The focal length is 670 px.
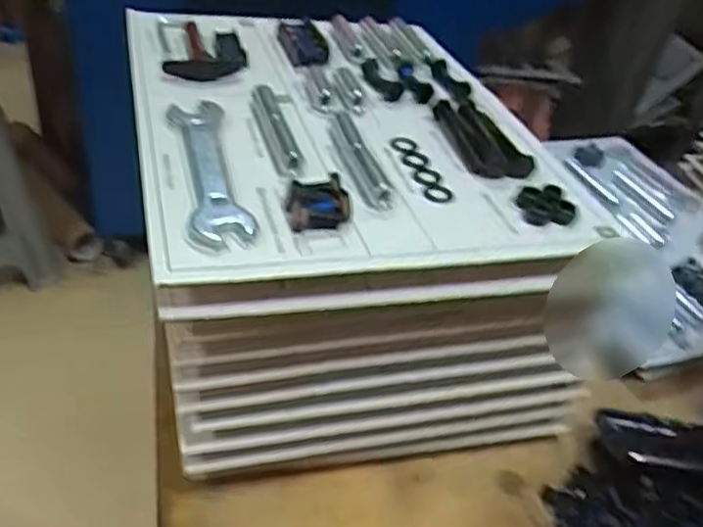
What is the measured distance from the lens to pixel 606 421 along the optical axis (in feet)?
1.45

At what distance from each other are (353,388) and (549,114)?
5.877ft

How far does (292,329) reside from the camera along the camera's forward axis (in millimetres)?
357

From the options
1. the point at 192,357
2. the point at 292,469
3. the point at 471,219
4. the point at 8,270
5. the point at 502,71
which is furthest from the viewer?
the point at 502,71

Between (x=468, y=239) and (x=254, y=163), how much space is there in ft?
0.46

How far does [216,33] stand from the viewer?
1.943 ft

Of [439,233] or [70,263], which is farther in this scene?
[70,263]

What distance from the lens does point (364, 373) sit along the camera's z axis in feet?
1.33

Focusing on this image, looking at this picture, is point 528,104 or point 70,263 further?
point 528,104

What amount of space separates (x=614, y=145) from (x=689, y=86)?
1855 millimetres

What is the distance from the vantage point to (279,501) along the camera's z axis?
43.8 centimetres

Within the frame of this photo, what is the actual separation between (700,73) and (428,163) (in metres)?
2.42

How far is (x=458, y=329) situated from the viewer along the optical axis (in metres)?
0.41

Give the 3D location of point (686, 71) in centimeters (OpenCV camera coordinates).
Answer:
(115.5, -66.2, 231.6)

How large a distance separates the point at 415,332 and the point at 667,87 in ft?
7.38

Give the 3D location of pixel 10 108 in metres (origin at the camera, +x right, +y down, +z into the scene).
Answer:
(-1.001, -0.455, 1.973)

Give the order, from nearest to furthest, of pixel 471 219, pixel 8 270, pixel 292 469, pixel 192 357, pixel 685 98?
pixel 192 357 → pixel 471 219 → pixel 292 469 → pixel 8 270 → pixel 685 98

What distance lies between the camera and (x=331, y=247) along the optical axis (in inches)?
14.03

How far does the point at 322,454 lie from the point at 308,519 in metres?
0.04

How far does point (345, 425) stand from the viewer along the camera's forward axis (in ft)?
1.39

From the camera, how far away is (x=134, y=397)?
1594 millimetres

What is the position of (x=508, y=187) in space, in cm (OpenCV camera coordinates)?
(10.2, -4.9, 43.5)
